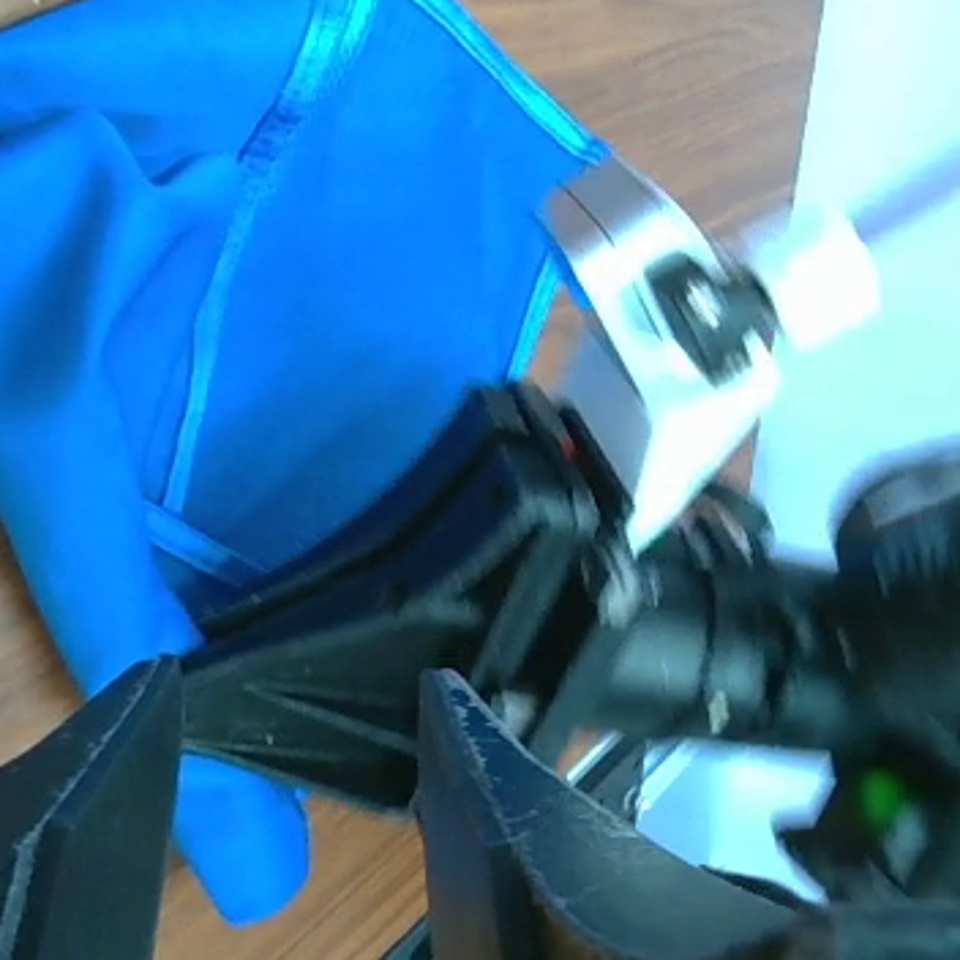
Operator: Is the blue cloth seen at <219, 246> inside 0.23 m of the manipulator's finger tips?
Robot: Yes.
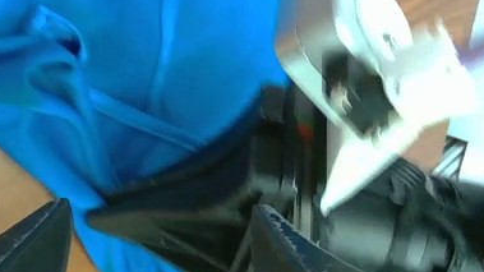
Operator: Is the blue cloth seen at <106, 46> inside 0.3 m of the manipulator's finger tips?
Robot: Yes.
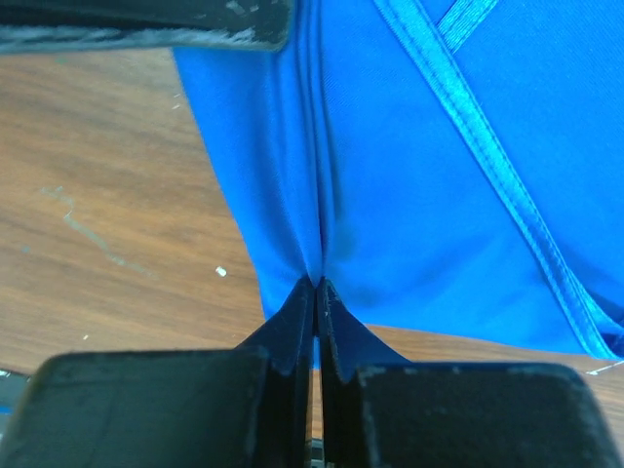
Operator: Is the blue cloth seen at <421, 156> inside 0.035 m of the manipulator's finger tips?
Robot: No.
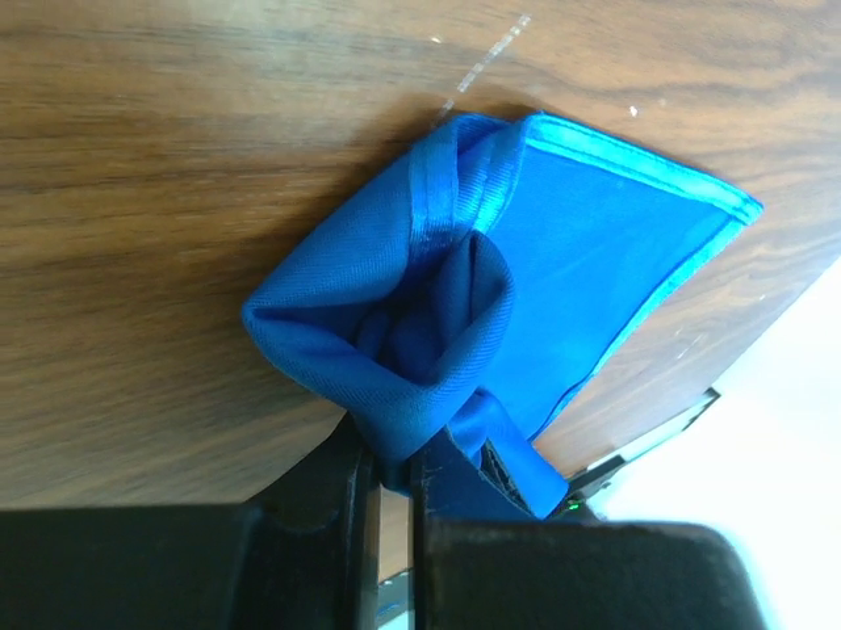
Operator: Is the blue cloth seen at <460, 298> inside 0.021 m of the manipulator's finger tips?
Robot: No.
